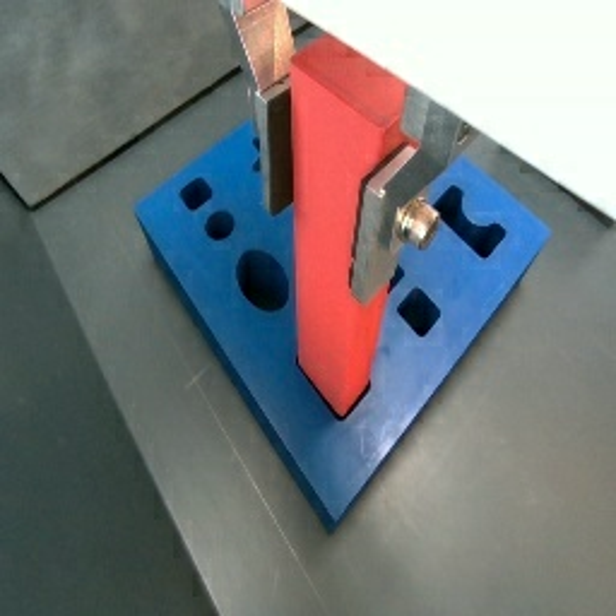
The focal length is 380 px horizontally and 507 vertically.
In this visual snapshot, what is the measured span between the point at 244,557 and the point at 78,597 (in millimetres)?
107

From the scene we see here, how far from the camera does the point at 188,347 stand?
11.83 inches

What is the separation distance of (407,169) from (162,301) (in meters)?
0.26

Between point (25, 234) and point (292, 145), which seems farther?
point (25, 234)

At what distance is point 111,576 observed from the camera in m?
0.18

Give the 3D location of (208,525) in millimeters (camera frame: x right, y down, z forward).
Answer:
(-61, 107, 248)

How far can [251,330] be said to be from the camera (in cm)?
24.8

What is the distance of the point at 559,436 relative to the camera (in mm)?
268

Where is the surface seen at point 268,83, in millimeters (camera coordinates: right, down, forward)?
(-11, -60, 133)

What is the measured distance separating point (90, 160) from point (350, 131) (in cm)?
35.0

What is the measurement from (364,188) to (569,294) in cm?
28.7

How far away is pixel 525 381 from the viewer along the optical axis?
0.934 ft

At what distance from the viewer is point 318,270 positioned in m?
0.17

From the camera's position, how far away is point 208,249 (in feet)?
0.90

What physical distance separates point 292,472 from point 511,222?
8.34 inches

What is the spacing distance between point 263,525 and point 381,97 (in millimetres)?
209

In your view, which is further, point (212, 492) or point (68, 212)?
point (68, 212)

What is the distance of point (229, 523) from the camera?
9.78 inches

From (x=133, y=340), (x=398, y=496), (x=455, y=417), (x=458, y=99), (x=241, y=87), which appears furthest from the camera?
(x=241, y=87)

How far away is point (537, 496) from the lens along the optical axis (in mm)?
252

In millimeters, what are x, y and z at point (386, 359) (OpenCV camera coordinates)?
(54, 23, 239)

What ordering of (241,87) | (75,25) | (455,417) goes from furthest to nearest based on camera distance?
1. (241,87)
2. (75,25)
3. (455,417)

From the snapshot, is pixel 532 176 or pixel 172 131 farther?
pixel 172 131
